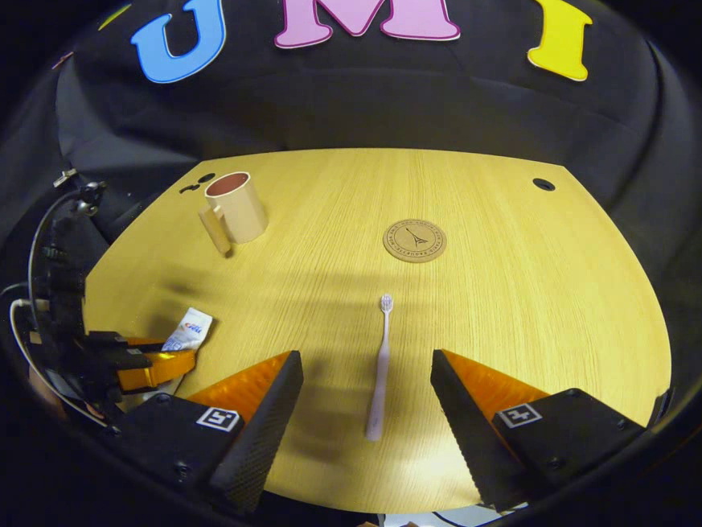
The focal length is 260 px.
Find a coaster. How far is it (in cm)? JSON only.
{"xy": [415, 240], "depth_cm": 36.2}
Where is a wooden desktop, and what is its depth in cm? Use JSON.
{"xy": [523, 310], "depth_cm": 25.5}
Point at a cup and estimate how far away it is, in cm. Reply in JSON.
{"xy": [235, 207], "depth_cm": 33.9}
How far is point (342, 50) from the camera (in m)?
0.379
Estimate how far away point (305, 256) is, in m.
0.355
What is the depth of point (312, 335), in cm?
26.3
